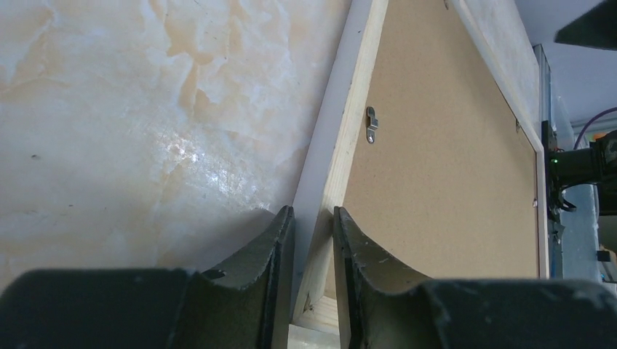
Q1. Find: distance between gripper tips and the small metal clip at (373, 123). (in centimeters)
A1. 7.8

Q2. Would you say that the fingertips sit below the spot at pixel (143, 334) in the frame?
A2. no

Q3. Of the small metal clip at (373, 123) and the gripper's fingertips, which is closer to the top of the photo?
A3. the small metal clip at (373, 123)

